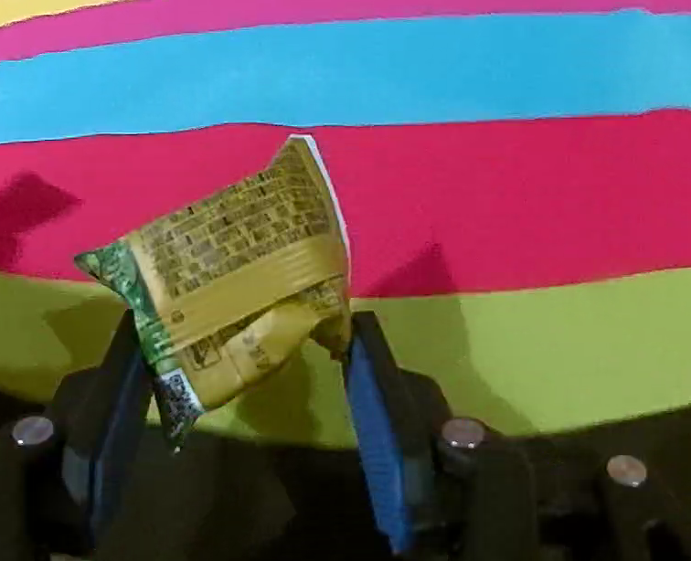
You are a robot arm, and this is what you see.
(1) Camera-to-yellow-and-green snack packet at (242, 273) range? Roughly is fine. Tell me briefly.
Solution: 10 cm from the camera.
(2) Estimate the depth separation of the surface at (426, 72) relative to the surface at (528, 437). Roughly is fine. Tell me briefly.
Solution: 7 cm behind.
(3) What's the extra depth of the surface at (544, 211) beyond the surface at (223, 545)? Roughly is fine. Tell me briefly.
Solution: 4 cm behind.
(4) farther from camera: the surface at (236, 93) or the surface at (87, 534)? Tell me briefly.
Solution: The surface at (236, 93) sits farther back.
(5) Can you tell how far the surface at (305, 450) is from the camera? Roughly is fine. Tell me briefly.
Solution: Roughly 14 cm from the viewpoint.
